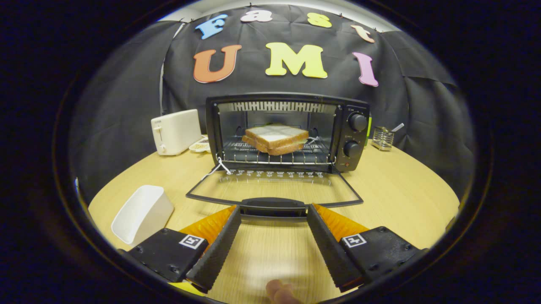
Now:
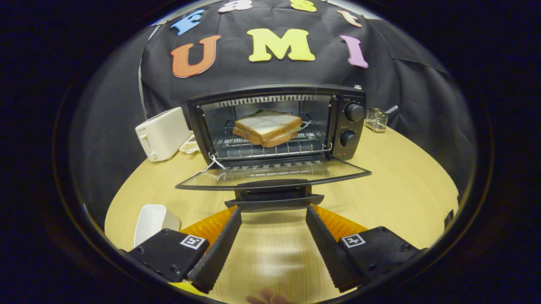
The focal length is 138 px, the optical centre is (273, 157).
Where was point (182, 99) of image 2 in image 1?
[199, 103]
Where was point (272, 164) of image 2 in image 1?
[275, 171]
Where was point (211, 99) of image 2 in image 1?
[227, 99]
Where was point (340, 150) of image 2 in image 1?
[343, 160]
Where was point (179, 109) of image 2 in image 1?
[195, 110]
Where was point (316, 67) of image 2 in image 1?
[327, 85]
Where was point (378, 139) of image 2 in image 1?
[383, 156]
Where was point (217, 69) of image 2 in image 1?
[235, 79]
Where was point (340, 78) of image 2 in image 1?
[350, 96]
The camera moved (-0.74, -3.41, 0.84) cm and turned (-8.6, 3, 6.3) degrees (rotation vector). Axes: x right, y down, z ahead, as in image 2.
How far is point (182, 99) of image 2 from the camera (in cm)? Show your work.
In image 1: (199, 103)
Lens distortion: too large to triangulate
Depth by eye ≈ 54.4 cm
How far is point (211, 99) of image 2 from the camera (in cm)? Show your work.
In image 1: (227, 99)
Lens distortion: too large to triangulate
Depth by eye ≈ 19.1 cm
